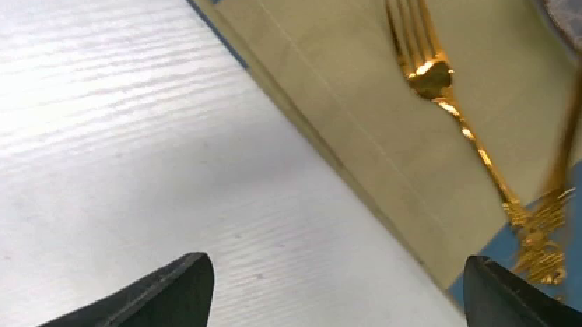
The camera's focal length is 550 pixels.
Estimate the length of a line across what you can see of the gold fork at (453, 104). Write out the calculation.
Actual size ~ 19.5 cm
Edge pixels: (394, 0), (557, 284)
Size in the image = sqrt((557 - 394)**2 + (284 - 0)**2) = 327 px
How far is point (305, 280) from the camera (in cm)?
29.4
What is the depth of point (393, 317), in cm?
31.3
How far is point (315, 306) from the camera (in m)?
0.298
